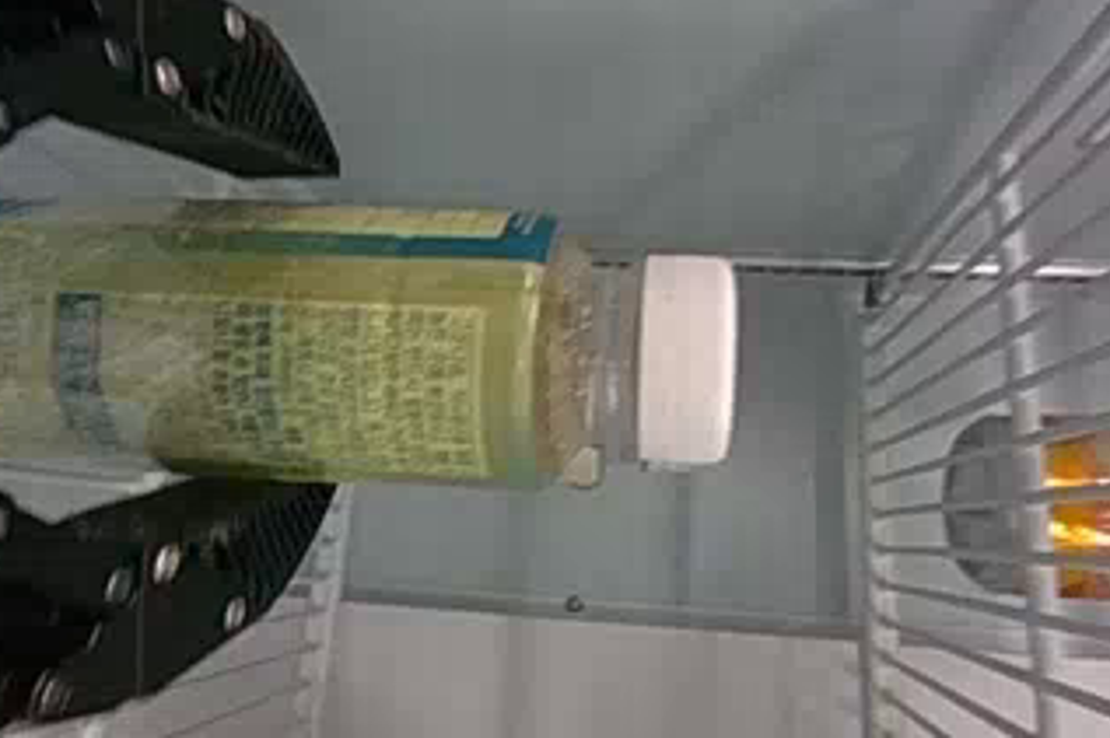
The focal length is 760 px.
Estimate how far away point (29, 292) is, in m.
0.135
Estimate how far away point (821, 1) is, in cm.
21.8
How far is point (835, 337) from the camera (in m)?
0.437
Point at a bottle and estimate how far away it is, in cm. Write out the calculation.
Position in the image: (295, 344)
Edges: (341, 481), (346, 208)
Span in the image = sqrt((346 - 341)**2 + (481 - 208)**2) = 273 px
Physical span ~ 5.0 cm
Distance = focal length * physical span / span in the image = 760 * 5.0 / 273 = 13.9 cm
